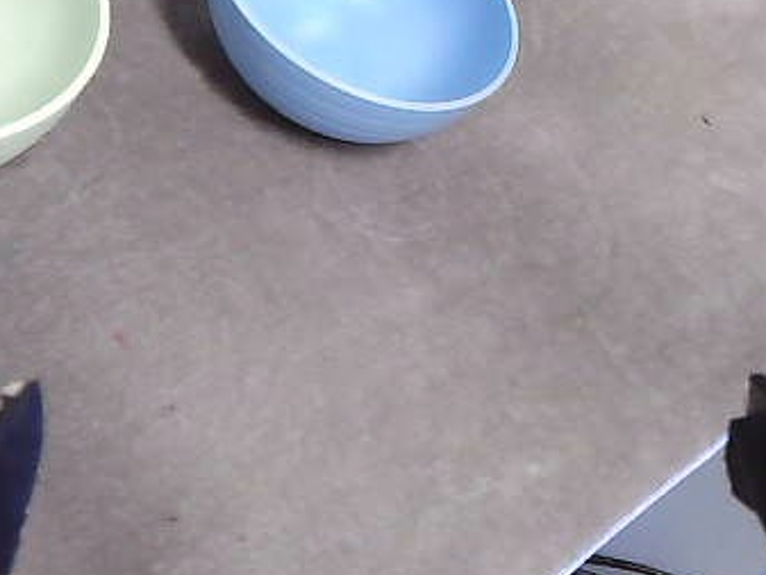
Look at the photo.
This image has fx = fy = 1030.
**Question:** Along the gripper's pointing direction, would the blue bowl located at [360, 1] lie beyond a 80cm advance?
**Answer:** No

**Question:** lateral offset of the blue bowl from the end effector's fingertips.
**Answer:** 1.6cm left

